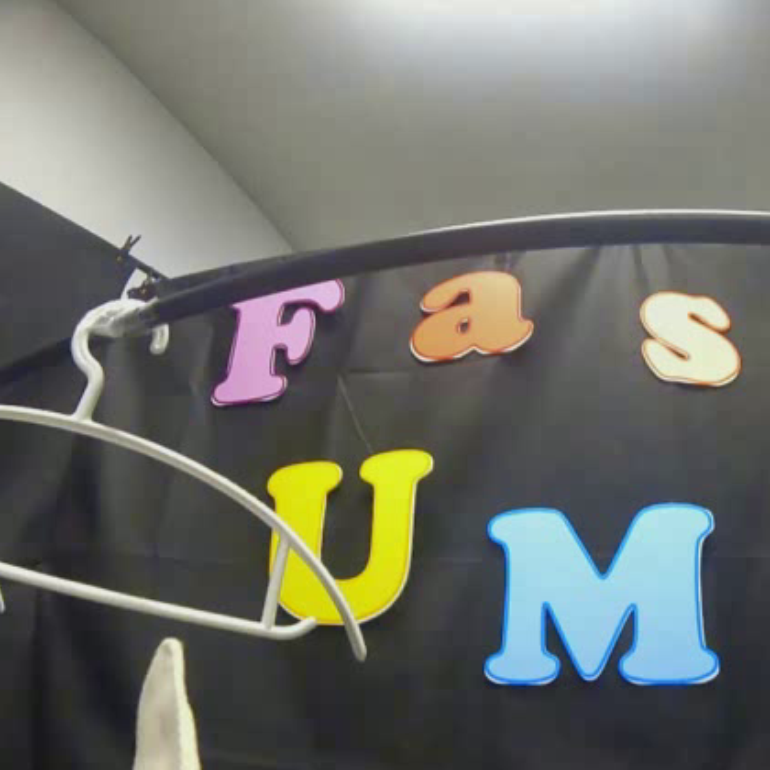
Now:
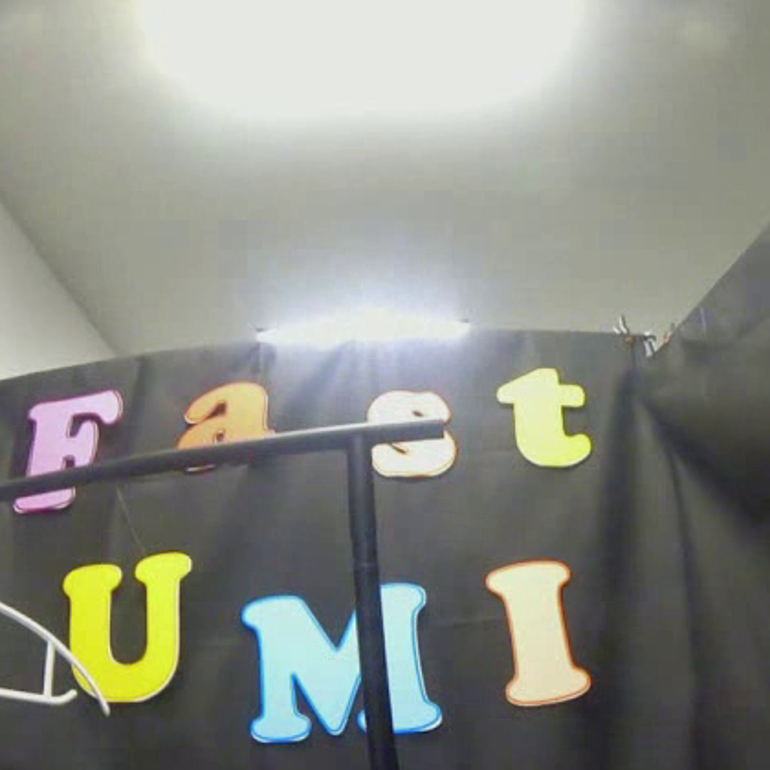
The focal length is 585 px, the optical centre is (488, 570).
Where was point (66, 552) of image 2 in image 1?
[274, 449]
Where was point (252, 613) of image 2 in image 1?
[500, 527]
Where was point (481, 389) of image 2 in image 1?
[761, 300]
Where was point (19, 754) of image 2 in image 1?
[186, 683]
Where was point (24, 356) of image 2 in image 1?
[219, 260]
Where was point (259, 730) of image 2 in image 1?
[495, 669]
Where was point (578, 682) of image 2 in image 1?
out of view
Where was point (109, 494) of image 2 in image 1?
[328, 384]
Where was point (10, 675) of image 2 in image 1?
[193, 588]
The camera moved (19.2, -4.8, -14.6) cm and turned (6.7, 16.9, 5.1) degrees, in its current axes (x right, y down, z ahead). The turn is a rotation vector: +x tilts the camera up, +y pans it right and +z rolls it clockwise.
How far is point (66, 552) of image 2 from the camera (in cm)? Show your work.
In image 1: (274, 449)
Lens distortion: too large to triangulate
Depth ~ 100.2 cm
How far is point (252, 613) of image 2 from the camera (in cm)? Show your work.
In image 1: (500, 527)
Lens distortion: too large to triangulate
Depth ~ 100.8 cm
